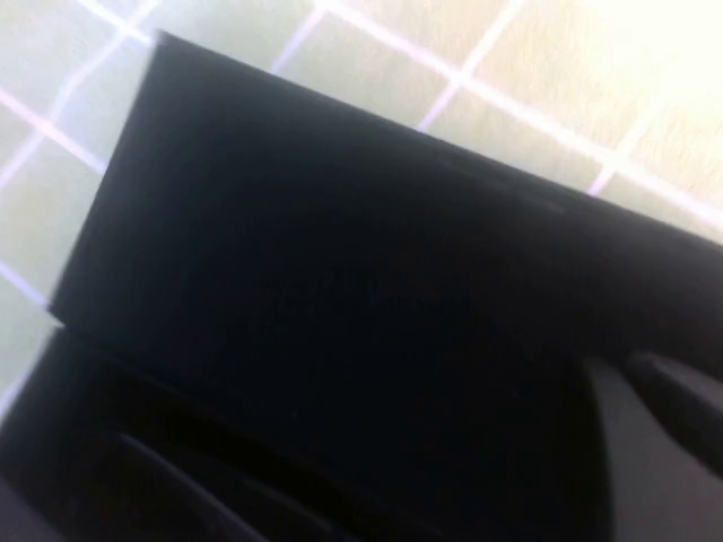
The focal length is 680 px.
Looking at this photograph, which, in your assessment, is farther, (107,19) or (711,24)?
(107,19)

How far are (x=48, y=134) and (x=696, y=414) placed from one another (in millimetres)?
190

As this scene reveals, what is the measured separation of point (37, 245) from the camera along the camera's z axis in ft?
0.65

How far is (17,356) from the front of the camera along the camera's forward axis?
0.19 meters

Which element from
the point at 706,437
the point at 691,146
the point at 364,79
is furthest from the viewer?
the point at 364,79

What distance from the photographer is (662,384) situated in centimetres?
10.4

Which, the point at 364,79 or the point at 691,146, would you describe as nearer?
the point at 691,146

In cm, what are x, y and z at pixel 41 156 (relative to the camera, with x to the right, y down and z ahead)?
(-9.5, -3.9, 20.6)

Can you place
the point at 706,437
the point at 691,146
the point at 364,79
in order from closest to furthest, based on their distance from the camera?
the point at 706,437 < the point at 691,146 < the point at 364,79

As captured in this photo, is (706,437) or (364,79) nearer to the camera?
(706,437)

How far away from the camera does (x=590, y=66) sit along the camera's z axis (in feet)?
0.60

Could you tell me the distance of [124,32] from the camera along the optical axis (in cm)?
21.2

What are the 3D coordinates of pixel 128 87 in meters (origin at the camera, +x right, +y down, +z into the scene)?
(-0.069, -0.059, 0.206)

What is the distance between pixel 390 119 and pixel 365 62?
0.77 inches

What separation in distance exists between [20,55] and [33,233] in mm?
61

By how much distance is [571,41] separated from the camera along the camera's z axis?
18.6 cm

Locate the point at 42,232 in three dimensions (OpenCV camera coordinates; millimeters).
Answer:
(-91, -15, 199)

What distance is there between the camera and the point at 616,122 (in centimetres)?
17.8

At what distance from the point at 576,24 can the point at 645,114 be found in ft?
0.10

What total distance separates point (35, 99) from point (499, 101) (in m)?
0.14

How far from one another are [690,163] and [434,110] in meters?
0.07

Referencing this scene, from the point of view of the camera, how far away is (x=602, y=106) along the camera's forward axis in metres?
0.18

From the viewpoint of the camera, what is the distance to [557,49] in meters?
0.19
